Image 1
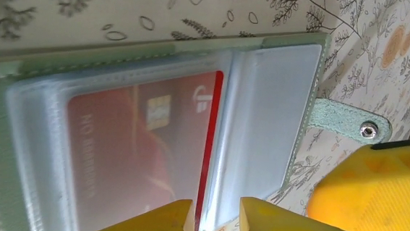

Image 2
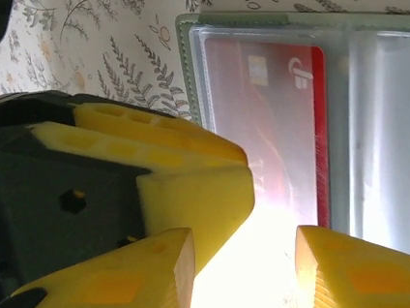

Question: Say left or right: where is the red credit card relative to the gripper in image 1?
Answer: Left.

